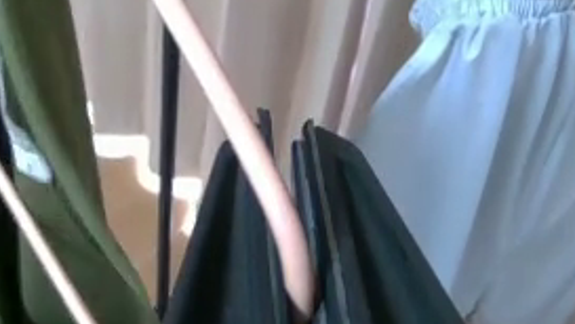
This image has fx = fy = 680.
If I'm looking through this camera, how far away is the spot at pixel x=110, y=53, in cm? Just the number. 129.0
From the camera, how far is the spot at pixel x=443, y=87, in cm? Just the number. 40.9
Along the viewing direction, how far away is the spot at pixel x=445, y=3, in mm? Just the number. 387
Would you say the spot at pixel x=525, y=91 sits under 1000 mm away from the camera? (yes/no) yes
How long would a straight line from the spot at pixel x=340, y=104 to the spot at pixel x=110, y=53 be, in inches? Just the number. 19.8
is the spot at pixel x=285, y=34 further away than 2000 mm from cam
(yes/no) no
